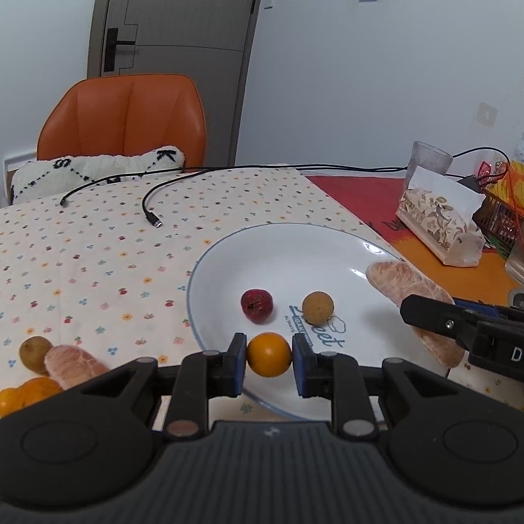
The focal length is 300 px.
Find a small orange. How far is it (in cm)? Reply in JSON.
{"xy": [268, 350], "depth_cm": 13.6}
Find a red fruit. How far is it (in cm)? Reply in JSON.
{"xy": [257, 304], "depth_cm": 22.3}
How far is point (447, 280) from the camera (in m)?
0.35
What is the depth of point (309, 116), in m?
1.16
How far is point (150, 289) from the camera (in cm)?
24.8
